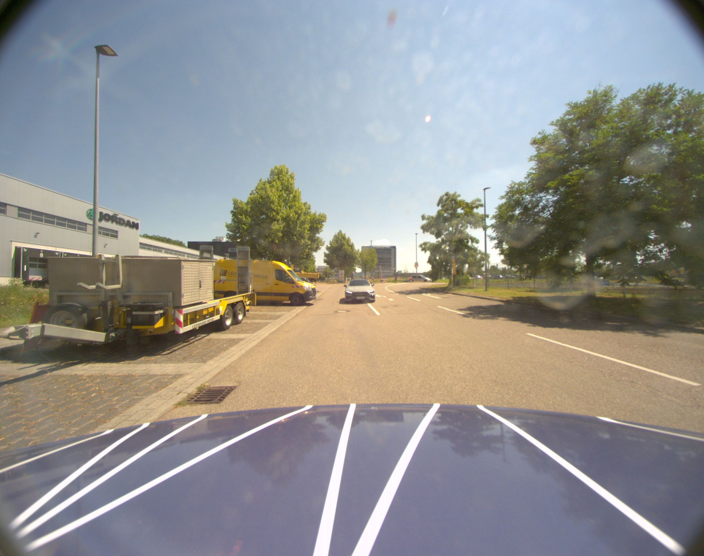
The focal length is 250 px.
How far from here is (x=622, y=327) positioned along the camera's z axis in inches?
270

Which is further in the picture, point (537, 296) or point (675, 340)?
point (537, 296)

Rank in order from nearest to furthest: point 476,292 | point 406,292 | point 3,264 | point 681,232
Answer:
point 681,232
point 476,292
point 406,292
point 3,264

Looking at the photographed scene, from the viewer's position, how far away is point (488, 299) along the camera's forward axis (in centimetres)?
1387

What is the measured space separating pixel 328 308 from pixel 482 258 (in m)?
15.0

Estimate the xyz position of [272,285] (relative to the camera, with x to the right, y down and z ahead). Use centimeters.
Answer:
(-457, 25, 1399)

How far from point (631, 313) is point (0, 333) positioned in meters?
18.4

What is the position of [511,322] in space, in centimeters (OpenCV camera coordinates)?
(529, 138, 827)

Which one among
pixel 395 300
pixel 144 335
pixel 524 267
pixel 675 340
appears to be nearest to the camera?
pixel 144 335

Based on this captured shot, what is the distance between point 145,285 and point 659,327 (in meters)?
12.2

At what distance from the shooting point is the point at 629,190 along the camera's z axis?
24.7ft

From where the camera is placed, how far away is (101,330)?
477 cm

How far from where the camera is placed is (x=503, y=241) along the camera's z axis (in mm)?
11453

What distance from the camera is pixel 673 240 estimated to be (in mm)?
7289

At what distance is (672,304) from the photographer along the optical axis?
8.68 m

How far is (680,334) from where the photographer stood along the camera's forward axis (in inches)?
233

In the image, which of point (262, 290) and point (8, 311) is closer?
point (8, 311)

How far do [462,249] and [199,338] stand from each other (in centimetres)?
2110

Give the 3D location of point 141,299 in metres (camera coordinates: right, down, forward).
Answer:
(-4.32, 0.37, 5.04)

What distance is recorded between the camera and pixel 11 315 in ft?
25.7

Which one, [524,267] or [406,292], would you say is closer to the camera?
[524,267]

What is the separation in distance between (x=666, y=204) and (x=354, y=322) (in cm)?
997

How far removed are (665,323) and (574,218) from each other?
3677 mm
